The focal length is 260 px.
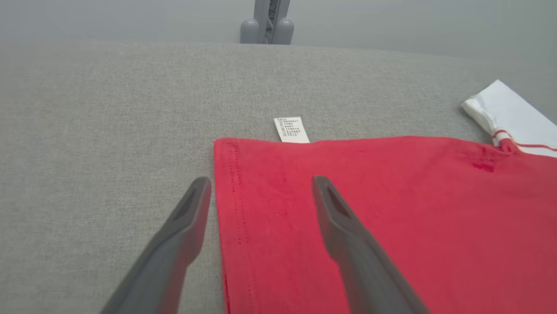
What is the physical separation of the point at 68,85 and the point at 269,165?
0.20m

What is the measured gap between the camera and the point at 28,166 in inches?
6.64

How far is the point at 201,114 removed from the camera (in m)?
0.22

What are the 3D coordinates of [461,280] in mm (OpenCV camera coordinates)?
(122, 82, 176)

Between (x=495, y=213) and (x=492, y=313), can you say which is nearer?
(x=492, y=313)

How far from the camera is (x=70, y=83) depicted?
0.22 metres

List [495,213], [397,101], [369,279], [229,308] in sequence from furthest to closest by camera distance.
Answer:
[397,101] > [495,213] > [229,308] > [369,279]

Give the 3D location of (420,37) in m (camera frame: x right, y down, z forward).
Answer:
(0.343, -0.289, 0.623)

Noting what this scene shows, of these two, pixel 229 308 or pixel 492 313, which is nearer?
pixel 229 308

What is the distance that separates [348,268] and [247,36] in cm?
57.0

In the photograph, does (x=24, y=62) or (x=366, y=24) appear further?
(x=366, y=24)

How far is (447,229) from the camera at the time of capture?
195 millimetres

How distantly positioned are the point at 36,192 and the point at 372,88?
12.14 inches

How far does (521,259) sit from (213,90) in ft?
0.93

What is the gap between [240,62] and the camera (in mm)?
278

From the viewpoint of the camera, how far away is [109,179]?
17.4 cm

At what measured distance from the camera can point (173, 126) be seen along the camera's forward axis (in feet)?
0.68

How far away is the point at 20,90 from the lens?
0.20 meters

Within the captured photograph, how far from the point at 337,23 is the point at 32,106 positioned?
0.57 metres

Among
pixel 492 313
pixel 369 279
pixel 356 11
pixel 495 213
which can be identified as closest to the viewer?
pixel 369 279

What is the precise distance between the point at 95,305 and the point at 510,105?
435 millimetres

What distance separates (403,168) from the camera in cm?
21.5

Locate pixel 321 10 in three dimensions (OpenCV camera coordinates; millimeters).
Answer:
(92, -314, 543)
